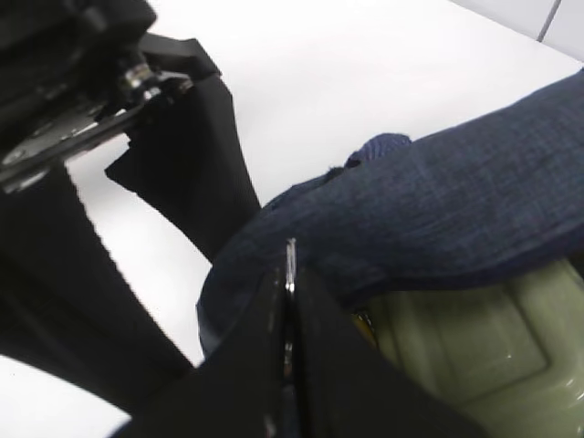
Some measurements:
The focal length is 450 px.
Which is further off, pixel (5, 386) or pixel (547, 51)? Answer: Pixel (547, 51).
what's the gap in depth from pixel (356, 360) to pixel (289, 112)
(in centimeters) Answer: 39.7 centimetres.
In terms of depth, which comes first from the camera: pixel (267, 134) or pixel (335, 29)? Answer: Pixel (267, 134).
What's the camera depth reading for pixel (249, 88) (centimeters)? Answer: 50.1 centimetres.
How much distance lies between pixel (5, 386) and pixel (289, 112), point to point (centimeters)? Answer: 33.6 centimetres.
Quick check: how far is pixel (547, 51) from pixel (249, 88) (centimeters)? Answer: 34.3 centimetres.
